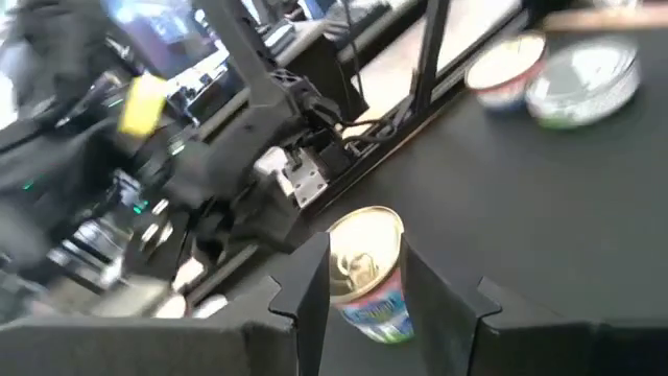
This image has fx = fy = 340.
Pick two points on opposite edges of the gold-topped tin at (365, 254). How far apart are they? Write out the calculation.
Actual size ≈ 10.3 cm
Edge pixels: (361, 208), (374, 339)
Size in pixels = √((374 - 361)² + (339 - 208)²) = 132 px
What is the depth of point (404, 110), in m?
0.484
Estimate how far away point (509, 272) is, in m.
0.252
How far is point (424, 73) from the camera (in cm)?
46.0
